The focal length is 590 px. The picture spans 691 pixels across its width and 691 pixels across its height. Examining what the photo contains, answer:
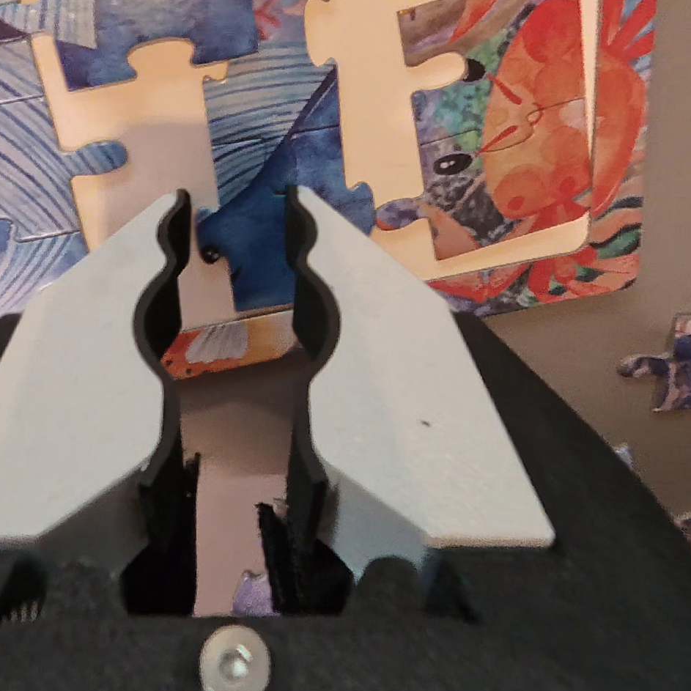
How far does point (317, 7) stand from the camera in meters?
0.132

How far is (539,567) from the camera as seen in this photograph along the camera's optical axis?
69mm

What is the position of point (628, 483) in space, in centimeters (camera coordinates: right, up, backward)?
(3.1, -1.5, -7.8)

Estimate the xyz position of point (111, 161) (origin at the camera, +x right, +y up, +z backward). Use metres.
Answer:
(-0.058, 0.046, -0.135)

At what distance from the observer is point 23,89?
12.1 cm

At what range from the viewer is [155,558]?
195 millimetres

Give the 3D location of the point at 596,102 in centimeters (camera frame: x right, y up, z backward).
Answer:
(6.6, 6.7, -16.5)

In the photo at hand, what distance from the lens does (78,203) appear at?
0.137 metres

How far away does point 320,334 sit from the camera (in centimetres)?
10.3

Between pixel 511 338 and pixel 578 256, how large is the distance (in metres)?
0.031

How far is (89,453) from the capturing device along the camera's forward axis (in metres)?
0.070

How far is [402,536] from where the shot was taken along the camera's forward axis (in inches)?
2.74

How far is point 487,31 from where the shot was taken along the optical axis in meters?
0.147
